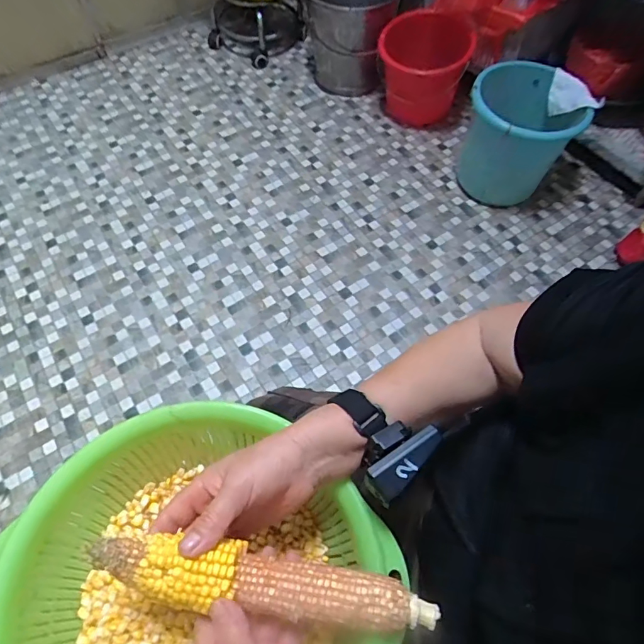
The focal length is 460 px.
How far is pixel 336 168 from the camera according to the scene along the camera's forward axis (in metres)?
1.413

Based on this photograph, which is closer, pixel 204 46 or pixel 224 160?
pixel 224 160

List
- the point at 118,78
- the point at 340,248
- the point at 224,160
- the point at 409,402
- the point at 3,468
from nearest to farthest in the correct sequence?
the point at 409,402
the point at 3,468
the point at 340,248
the point at 224,160
the point at 118,78

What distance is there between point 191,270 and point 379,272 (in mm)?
512

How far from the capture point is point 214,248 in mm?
1277

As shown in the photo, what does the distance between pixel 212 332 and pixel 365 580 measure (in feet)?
2.858

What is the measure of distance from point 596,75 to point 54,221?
157.5cm

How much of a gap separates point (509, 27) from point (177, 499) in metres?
1.499

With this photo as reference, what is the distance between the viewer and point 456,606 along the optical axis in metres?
0.415

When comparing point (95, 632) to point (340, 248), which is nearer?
point (95, 632)

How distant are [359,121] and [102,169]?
2.747 feet

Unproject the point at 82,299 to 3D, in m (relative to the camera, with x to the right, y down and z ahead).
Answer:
(-0.628, -0.059, 1.199)

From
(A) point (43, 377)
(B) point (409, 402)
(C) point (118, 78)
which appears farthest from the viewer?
(C) point (118, 78)

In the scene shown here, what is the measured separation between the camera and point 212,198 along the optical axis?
1374mm

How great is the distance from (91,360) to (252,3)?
4.230ft

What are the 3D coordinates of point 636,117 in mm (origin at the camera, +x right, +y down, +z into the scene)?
(892, -580, 1298)

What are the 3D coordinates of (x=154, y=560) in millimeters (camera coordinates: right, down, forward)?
(-120, 170, 326)

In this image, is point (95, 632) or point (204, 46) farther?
point (204, 46)

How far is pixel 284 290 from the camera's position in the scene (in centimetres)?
120.9

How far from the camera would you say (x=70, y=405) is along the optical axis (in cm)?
105.0

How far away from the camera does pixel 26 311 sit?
1.173 metres

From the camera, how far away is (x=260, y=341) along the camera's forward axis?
1.132 m

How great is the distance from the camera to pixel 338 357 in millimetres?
1108
